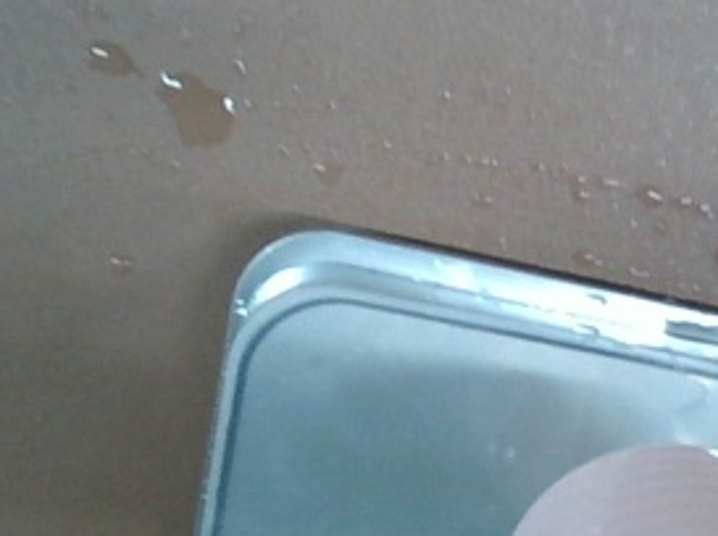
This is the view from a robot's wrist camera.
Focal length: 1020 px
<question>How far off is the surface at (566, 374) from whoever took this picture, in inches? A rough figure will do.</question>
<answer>That's 8 in.</answer>
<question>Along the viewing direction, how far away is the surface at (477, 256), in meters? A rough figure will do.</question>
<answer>Maybe 0.23 m.</answer>
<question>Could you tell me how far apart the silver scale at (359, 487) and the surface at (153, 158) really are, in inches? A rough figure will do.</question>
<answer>roughly 3 in</answer>
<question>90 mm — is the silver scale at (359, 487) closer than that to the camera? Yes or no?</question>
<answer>no</answer>
